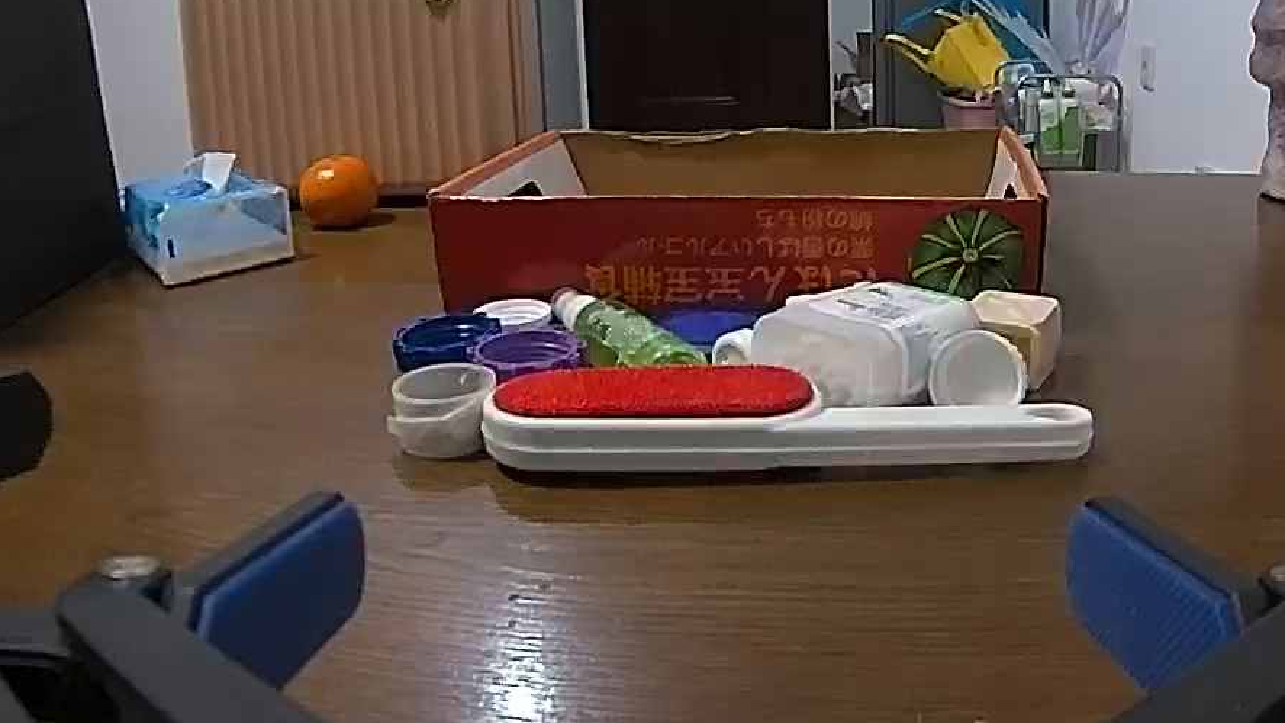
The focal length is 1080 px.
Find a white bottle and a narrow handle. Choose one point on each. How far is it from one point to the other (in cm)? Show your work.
White bottle: pixel (870, 336), depth ≈ 42.5 cm
Narrow handle: pixel (994, 430), depth ≈ 38.9 cm
Difference in the image plane ≈ 5.3 cm
Depth difference = 42.5 − 38.9 = 3.6 cm
Total distance = √(difference in the image plane² + depth difference²) = √(5.3² + 3.6²) = 6.4 cm
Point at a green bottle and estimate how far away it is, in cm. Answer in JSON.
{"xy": [638, 336], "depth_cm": 47.3}
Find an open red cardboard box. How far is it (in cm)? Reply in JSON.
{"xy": [740, 219], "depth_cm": 54.3}
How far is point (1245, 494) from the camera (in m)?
0.36
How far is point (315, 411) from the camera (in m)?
0.47
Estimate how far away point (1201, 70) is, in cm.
173.6
